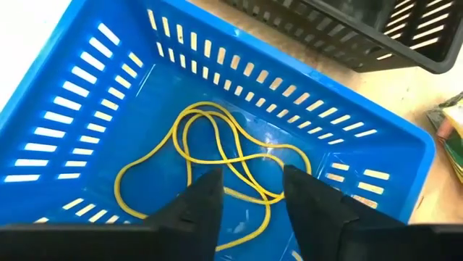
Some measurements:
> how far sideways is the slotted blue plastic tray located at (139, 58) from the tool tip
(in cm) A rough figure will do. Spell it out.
Left six centimetres.
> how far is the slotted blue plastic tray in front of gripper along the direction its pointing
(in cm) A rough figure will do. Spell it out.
Four centimetres.
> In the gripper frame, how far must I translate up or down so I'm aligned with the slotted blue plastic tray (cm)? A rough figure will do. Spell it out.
Up five centimetres.
